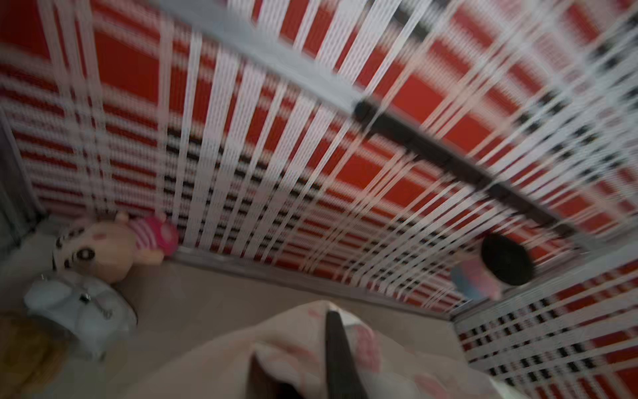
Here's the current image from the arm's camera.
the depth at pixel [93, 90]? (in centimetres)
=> 30.1
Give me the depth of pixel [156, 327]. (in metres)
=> 0.423
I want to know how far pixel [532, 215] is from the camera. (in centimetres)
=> 53.5
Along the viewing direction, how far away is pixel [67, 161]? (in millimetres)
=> 365
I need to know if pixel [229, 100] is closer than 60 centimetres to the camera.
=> yes
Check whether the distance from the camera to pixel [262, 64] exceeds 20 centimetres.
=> yes
